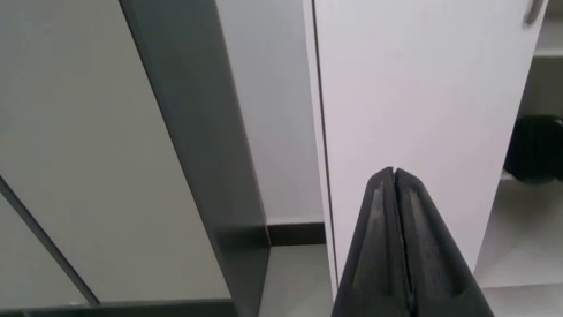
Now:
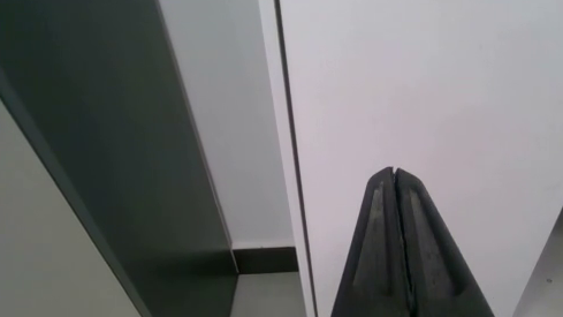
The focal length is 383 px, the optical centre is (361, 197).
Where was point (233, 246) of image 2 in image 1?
[267, 222]
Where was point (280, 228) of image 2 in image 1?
[305, 209]
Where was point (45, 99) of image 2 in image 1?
[181, 112]
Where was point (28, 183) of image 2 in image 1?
[169, 163]
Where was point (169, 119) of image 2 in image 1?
[232, 123]
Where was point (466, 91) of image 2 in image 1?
[432, 107]
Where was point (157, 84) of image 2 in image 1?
[225, 98]
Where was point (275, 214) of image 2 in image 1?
[302, 197]
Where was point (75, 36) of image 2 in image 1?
[191, 72]
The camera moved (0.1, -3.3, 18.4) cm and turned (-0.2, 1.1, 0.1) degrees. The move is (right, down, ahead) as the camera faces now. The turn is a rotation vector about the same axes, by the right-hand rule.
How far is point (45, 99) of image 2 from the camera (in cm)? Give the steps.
Same point in image 1: (181, 112)
Lens distortion: small
Without the rotation = (181, 112) rotated by (0.2, -1.1, -0.1) degrees = (172, 110)
Shift in x = 172 - 45 = 127 px
Pixels from centre = 172 - 361 = -189 px
Depth = (focal length × move right - pixels from centre × move ahead) / shift = (383 × 0.1 - (-189) × 18.4) / 127 = (38.3 - (-3477.6)) / 127 = 3515.9 / 127 = 27.7 cm
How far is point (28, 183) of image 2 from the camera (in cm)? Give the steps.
Same point in image 1: (169, 163)
Lens distortion: small
Without the rotation = (169, 163) rotated by (0.2, -1.1, -0.1) degrees = (160, 162)
Shift in x = 160 - 28 = 132 px
Pixels from centre = 160 - 361 = -201 px
Depth = (focal length × move right - pixels from centre × move ahead) / shift = (383 × 0.1 - (-201) × 18.4) / 132 = (38.3 - (-3698.4)) / 132 = 3736.7 / 132 = 28.3 cm
